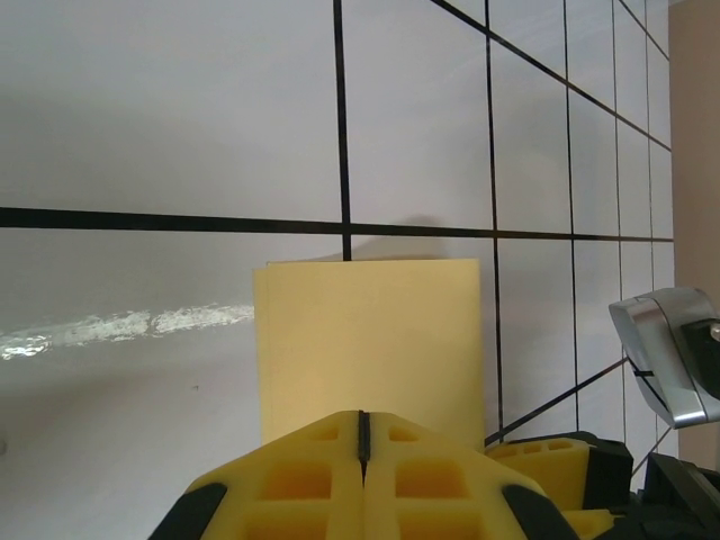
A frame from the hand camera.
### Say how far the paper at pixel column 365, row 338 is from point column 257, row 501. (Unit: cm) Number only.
10

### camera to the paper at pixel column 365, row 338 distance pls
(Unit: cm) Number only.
16

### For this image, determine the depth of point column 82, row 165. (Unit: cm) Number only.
10

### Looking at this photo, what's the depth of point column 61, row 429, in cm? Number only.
9

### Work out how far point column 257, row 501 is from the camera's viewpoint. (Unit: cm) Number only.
6

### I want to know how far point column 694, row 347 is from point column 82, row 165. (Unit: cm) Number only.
18

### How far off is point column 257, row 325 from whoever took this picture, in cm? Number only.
13

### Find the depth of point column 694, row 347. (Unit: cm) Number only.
14

